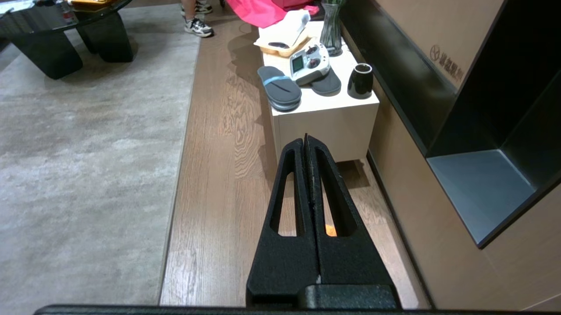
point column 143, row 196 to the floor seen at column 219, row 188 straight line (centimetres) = 33.9
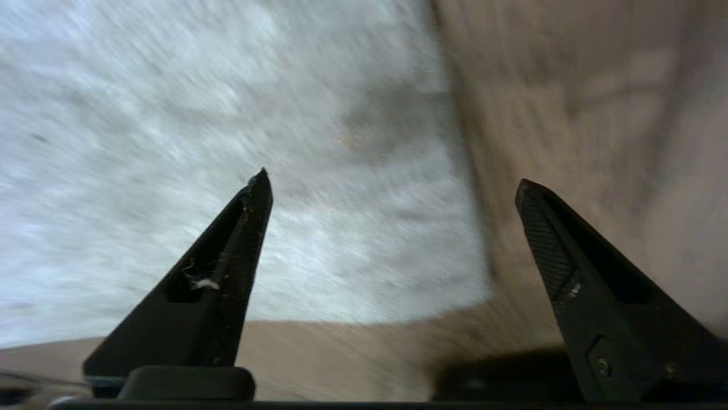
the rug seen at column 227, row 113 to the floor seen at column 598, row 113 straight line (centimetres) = 19.2
